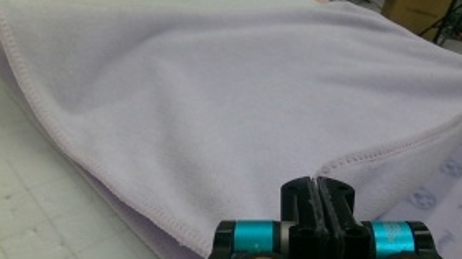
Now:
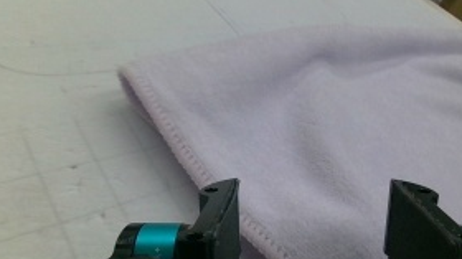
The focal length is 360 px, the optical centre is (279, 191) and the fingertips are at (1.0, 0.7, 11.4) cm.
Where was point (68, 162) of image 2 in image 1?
[2, 194]
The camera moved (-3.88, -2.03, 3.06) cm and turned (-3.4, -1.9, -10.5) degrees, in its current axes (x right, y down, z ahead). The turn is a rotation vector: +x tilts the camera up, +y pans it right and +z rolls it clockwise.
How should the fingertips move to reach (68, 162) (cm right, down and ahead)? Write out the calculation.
Same point in image 1: (2, 194)
Lens distortion: small
Corrected for the turn = (2, 194) rotated by (3.4, 1.9, 10.5) degrees = (25, 124)
Parallax in x = 25 - 68 = -43 px
Pixels from centre = 25 - 279 = -254 px
Depth = (focal length * move right - pixels from centre * move ahead) / parallax = (360 * (-3.88) - (-254) * 3.06) / (-43) = (-1396.8 - (-777.24)) / (-43) = -619.56 / (-43) = 14.4 cm
Right of the camera = (x - centre x) * depth / focal length = (68 - 279) * 14.4 / 360 = -8.4 cm
Down from the camera = (y - centre y) * depth / focal length = (162 - 191) * 14.4 / 360 = -1.2 cm
From the fingertips = (right, down, depth) - fingertips = (-8.4, -1.2, 14.4) - (1.0, 0.7, 11.4) = (-9.4, -1.9, 3.0) cm
Would closing now pinch that exact spot? no
